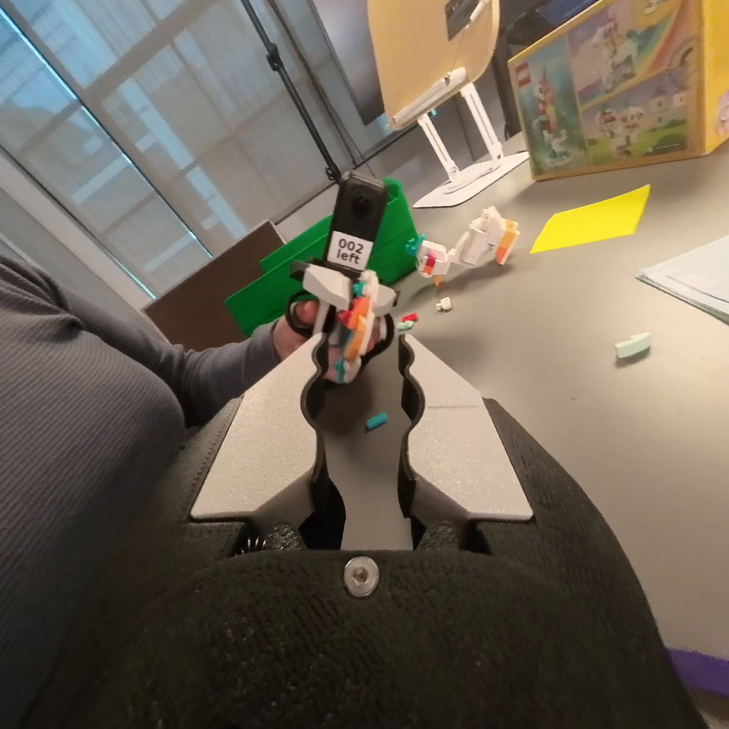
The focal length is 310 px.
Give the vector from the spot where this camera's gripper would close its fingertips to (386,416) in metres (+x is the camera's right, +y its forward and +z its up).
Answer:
(0.017, 0.081, -0.053)

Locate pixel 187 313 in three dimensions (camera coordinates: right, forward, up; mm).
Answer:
(-1606, 2779, 464)

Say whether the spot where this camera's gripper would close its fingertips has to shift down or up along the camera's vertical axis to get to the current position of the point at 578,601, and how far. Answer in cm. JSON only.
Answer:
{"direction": "down", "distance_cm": 5.3}

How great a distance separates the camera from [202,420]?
387mm

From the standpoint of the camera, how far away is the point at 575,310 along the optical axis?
21.3 cm

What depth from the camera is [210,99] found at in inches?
91.02

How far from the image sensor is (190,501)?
6.6cm

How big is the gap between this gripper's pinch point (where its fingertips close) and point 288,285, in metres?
0.299

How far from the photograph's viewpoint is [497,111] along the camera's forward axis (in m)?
2.378

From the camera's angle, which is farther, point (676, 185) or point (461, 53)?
point (461, 53)

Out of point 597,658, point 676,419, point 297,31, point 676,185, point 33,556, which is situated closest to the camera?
point 597,658

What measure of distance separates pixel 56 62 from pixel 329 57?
6.217ft

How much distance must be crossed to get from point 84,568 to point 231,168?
3079 mm

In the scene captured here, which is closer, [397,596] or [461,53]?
[397,596]

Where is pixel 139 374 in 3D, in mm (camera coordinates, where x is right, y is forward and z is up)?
(-207, 281, -9)

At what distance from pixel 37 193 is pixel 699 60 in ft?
12.131

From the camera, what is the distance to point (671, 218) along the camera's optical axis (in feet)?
0.759

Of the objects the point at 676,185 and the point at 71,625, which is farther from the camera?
the point at 676,185

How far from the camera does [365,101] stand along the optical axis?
1.271 m

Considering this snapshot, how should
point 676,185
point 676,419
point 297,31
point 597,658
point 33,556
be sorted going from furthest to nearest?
1. point 297,31
2. point 676,185
3. point 33,556
4. point 676,419
5. point 597,658

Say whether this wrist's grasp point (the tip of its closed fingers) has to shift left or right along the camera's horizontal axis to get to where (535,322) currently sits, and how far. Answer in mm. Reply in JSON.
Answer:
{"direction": "right", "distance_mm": 127}

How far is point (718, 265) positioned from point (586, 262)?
0.253 ft

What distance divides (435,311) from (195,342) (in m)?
3.044

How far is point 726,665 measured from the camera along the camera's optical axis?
8.2 cm

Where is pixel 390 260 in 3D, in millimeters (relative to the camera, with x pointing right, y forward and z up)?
(36, 415, 141)

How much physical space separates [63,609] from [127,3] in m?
3.429

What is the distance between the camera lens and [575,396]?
0.167 metres
